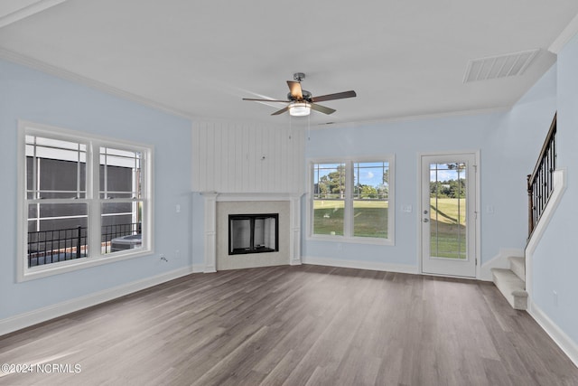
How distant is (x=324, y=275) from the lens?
5.39 meters

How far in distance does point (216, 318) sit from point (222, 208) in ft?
8.65

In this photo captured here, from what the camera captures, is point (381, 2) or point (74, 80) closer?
point (381, 2)

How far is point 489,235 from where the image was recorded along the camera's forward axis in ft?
16.4

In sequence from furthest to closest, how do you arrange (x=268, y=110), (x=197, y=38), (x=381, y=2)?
(x=268, y=110) > (x=197, y=38) > (x=381, y=2)

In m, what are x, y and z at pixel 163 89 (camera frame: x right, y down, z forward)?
(-1.71, -1.41, 4.16)

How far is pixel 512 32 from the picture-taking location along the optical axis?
2.68m

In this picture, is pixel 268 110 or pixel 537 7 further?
pixel 268 110

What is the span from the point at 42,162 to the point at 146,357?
257 cm

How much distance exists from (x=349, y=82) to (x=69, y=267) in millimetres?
4095

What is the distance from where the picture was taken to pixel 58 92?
3561 millimetres

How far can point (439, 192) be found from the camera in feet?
17.5

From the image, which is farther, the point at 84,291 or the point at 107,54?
the point at 84,291

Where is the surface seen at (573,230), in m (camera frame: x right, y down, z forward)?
(2.44, 0.32, 2.63)

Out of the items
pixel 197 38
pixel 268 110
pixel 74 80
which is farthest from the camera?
pixel 268 110

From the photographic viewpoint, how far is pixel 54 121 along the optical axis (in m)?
3.52

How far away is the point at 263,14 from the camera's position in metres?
2.45

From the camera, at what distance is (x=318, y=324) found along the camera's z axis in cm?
334

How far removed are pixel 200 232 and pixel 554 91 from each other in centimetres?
597

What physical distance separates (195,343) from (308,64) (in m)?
3.06

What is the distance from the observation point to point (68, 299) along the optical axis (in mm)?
3643

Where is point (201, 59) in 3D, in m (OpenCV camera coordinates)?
(-0.93, -1.43, 3.27)

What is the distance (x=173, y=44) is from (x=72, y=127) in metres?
1.79
